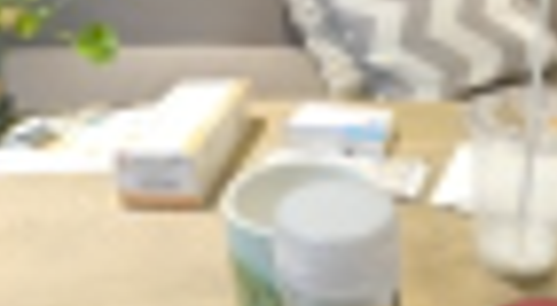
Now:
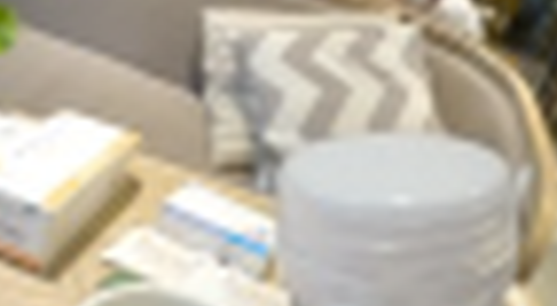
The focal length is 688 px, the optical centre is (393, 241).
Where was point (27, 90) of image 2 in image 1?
[145, 88]
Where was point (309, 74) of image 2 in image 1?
out of view
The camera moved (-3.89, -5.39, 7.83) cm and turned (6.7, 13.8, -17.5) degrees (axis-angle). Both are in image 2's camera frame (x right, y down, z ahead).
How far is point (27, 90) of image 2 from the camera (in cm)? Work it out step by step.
In image 1: (145, 88)
Lens distortion: too large to triangulate
Estimated depth ≈ 112.7 cm
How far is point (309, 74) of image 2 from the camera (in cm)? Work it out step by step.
In image 1: out of view, so can't triangulate
Estimated depth ≈ 127.5 cm
